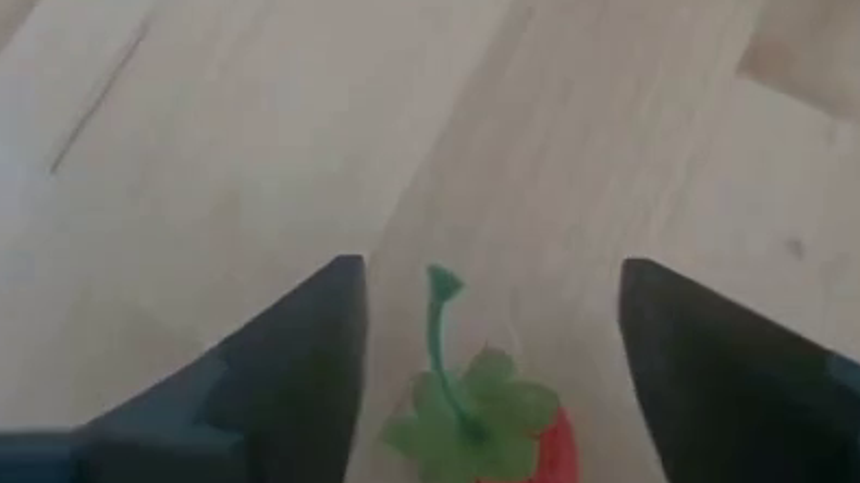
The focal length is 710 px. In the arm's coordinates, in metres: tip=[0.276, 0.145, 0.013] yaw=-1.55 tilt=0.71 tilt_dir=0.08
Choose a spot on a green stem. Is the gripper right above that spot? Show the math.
Green stem: pixel (436, 329)
Going straight down, the gripper lands at: (477, 324)
Error right in the picture ≈ -0.007 m
Error up in the picture ≈ -0.002 m
Picture right, in the arm's axes = (cos(yaw), sin(yaw)) = (cos(-1.55), sin(-1.55)) = (0.021, -1.000)
Picture up, in the arm's axes = (-sin(yaw), cos(yaw)) = (1.000, 0.021)
Move = error right × picture right + error up × picture up = -0.007 × (0.021, -1.000) + (-0.002) × (1.000, 0.021) = (-0.002, 0.007) m
Target = tip + move = (0.276, 0.145) + (-0.002, 0.007) = (0.274, 0.152) m
Distance to move = √((-0.002)² + 0.007²) = 0.007 m
Lined up (within 0.02 m)? 0.007 < 0.02, so yes
